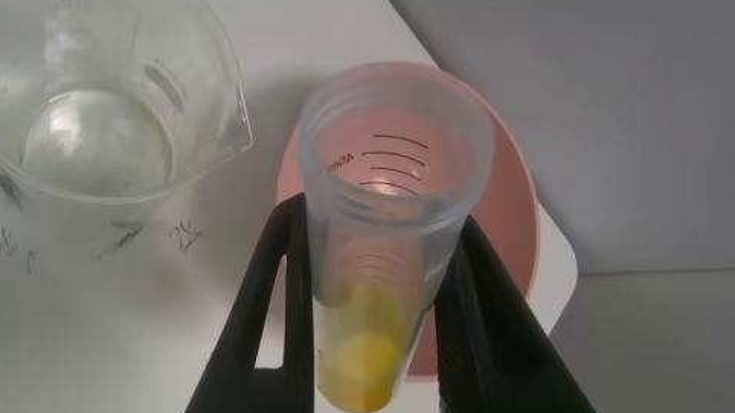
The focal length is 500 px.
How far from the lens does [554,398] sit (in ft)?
0.245

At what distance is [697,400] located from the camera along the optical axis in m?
0.445

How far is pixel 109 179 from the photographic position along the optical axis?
8.97 inches

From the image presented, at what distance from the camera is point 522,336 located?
0.085 m

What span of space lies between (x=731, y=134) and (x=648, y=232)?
94 millimetres

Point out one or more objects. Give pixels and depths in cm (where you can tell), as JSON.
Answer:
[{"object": "tube", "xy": [369, 287], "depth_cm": 10.3}, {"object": "bowl", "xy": [500, 232]}]

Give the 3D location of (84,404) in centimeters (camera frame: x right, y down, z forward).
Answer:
(-12.8, 9.0, 20.9)

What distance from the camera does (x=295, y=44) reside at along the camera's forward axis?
29.3 cm

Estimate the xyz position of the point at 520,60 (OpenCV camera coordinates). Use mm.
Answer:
(93, -89, 315)

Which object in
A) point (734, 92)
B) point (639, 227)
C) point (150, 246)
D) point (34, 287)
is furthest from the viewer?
point (639, 227)

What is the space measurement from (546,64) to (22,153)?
0.285 m

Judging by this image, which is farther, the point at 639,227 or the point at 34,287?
the point at 639,227

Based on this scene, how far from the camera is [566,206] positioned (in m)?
0.378

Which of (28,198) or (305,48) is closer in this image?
(28,198)

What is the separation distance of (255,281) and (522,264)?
204 mm

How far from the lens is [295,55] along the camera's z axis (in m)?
0.292

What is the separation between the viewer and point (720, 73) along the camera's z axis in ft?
0.847

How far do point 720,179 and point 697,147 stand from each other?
2.5cm
